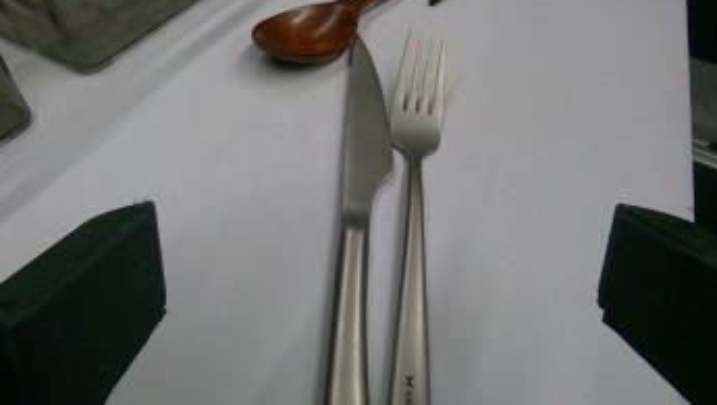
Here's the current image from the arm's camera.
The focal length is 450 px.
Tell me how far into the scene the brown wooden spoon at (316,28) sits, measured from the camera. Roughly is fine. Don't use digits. Twenty-two centimetres
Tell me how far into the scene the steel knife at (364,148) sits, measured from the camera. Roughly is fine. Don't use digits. Nineteen centimetres
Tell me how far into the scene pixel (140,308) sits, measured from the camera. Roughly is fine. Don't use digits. Eight centimetres
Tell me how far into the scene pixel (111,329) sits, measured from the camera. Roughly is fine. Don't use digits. Seven centimetres
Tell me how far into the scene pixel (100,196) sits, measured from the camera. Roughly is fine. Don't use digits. Seventeen centimetres
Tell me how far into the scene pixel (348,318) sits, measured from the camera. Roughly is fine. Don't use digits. Fourteen centimetres
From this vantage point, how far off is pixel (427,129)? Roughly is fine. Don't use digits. Twenty centimetres
